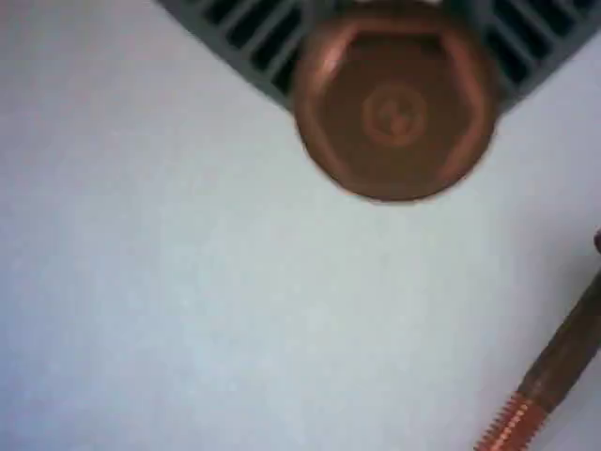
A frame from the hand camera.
The camera depth at the spot at [162, 216] is 223mm.
Straight-line distance, the spot at [29, 225] to the spot at [59, 125]: 58mm.
Along the camera's viewing axis, the spot at [59, 125] is 210mm out.
The real-world distance between the spot at [77, 218] and the spot at [99, 272] is approximately 32mm.
The camera sees the spot at [96, 141] at a depth of 212mm.
From the lens, the spot at [135, 287] is about 237mm away.
The estimated distance from the spot at [96, 141] to the spot at [135, 287] is 81mm.
Looking through the camera, the spot at [29, 225] is about 226mm away.
